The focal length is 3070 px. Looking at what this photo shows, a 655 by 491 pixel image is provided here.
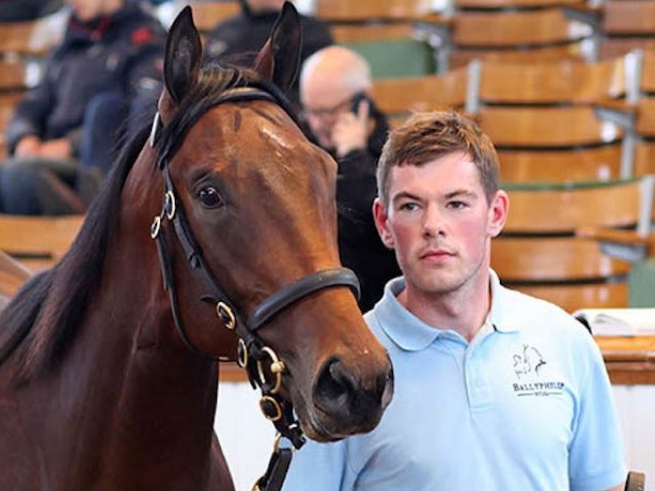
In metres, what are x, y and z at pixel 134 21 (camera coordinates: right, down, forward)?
(-0.84, -0.97, 13.35)

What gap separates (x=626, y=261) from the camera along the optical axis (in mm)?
9631

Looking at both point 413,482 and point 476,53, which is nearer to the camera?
point 413,482

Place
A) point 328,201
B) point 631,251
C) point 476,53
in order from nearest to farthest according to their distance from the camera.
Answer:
1. point 328,201
2. point 631,251
3. point 476,53

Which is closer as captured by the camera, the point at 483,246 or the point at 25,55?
the point at 483,246

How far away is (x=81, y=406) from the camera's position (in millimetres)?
4774

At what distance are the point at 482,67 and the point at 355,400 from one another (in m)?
9.50

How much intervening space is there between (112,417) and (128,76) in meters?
8.47

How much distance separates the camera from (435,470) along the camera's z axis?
4.55 meters

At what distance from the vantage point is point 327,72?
9.34m

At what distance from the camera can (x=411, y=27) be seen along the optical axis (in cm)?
1545

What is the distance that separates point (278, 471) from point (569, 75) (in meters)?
8.78

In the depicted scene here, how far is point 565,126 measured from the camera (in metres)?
12.6

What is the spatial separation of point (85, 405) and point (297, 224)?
68 centimetres

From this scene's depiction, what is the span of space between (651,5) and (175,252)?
1012 cm

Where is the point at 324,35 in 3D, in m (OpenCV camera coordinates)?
(-0.01, -0.82, 11.96)

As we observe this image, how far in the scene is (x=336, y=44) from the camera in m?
12.9

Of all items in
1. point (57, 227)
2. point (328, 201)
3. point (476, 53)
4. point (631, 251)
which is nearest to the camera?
point (328, 201)

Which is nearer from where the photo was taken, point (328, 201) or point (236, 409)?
point (328, 201)

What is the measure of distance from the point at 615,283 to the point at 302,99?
122 cm

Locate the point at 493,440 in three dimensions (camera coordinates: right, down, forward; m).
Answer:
(0.25, 0.29, 4.58)

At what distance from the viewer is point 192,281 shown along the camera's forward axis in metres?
4.44

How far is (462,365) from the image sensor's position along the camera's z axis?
15.3 ft
